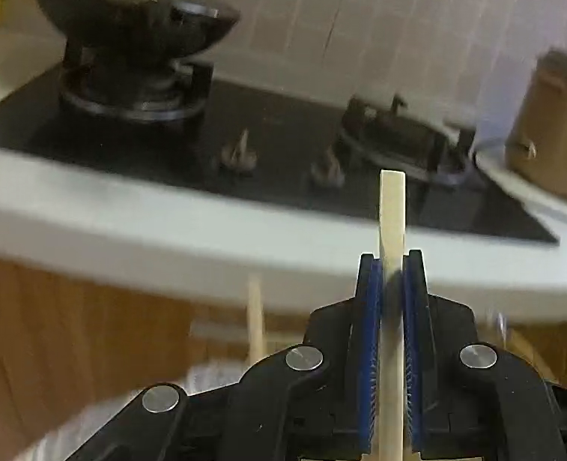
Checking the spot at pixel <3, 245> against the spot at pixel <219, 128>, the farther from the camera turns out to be the spot at pixel <219, 128>.
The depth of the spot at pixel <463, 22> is 834 mm.
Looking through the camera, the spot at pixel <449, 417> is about 73 mm away.
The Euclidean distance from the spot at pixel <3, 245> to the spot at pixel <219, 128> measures 317 mm.
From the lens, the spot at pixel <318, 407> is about 80 mm away.
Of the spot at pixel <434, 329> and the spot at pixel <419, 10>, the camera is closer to the spot at pixel <434, 329>.
